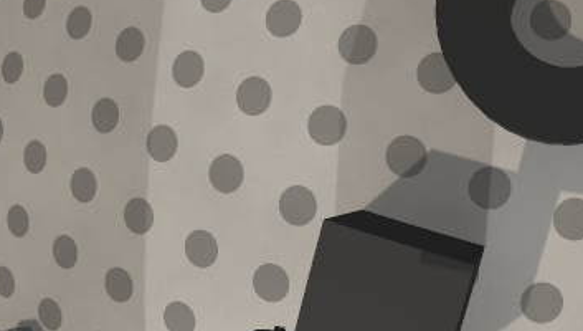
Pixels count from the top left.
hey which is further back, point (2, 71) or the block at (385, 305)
Point (2, 71), I'd say.
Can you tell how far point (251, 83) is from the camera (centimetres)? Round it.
Point (251, 83) sits about 21 centimetres away.
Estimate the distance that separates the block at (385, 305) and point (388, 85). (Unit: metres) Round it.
Just about 0.07 metres.
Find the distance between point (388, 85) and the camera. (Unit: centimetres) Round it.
The camera is 19 centimetres from point (388, 85).
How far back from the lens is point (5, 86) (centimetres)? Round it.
Close to 25 centimetres.
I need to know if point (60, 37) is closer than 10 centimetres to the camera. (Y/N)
N
